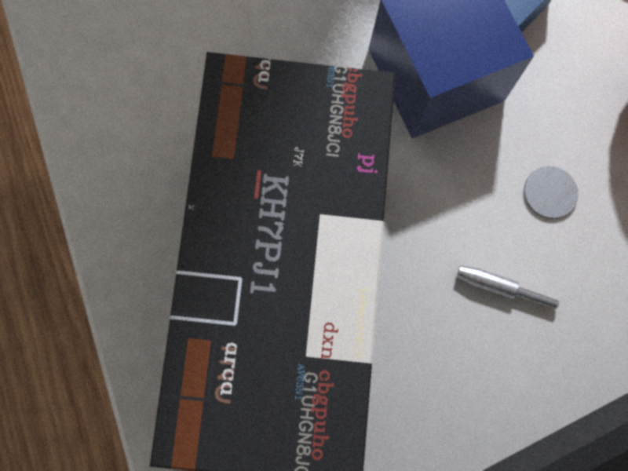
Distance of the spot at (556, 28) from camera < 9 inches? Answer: nope
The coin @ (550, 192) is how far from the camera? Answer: Depth: 15.1 inches.
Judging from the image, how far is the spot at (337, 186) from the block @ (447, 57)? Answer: My estimate is 3.3 inches.
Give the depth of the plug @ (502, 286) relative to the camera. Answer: It's roughly 14.5 inches from the lens.
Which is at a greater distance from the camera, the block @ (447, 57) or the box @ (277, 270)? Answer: Farther: the block
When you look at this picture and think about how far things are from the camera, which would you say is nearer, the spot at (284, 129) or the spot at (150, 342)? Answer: It's the spot at (284, 129).
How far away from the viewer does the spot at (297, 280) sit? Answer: It's roughly 11.5 inches from the lens.
